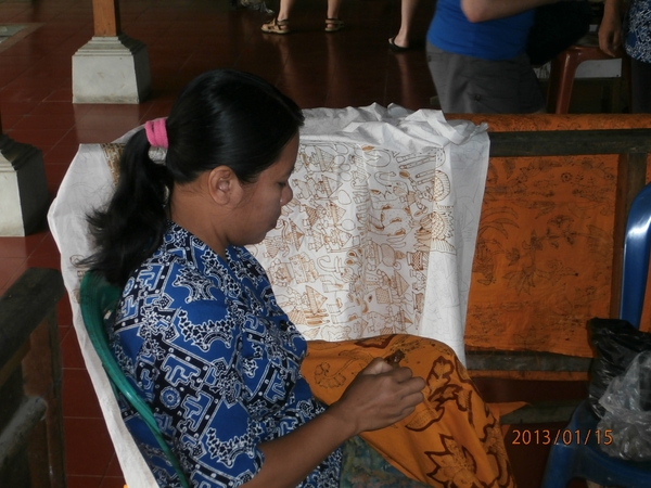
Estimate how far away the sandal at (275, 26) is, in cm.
868.0
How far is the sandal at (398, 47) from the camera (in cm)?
804.4
